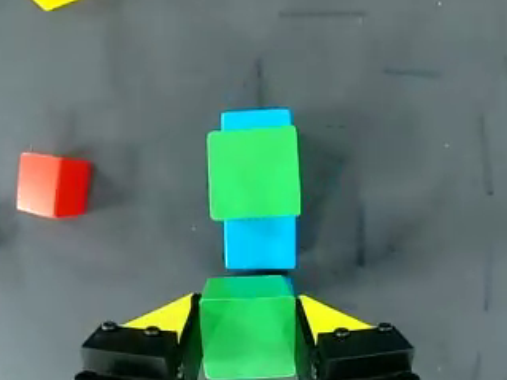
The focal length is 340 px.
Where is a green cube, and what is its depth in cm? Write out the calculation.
Position in the image: (255, 161)
Edge pixels: (250, 128), (256, 217)
Apparent size = sqrt((256 - 250)^2 + (217 - 128)^2) = 89 px
Actual size: about 2.9 cm
Distance = focal length * actual size / apparent size = 340 * 2.9 / 89 = 11.1 cm
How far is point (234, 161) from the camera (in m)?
0.109
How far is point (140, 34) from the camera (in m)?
0.175
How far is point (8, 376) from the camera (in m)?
0.169
